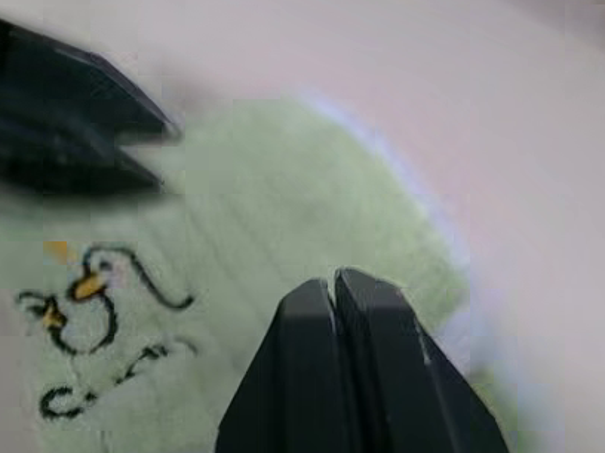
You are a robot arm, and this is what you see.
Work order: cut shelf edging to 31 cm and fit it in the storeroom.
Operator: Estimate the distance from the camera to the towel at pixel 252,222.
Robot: The towel at pixel 252,222 sits about 0.175 meters away.
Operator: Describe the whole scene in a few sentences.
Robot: A soft green cloth with a pale edge lies on a plain, light-coloured surface. Its lower left part has birds outlined in black with orange-yellow beaks. Black gripper fingers reach in from the upper left and the bottom, and the image is rather blurry.
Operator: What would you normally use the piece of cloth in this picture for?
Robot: A cloth like this is normally used for drying or wiping things.
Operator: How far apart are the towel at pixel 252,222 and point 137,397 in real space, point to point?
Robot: My estimate is 0.066 meters.
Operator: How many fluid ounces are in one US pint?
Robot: 16 fluid ounces
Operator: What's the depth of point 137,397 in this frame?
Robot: Depth: 0.127 meters.
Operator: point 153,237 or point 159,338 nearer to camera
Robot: Point 159,338 is closest.
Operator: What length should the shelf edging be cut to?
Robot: The shelf edging should be cut to 31 cm.
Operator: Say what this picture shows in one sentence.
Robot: Dark gripper fingers are held over a pale green cloth with a cartoon bird design, lying on a light surface.
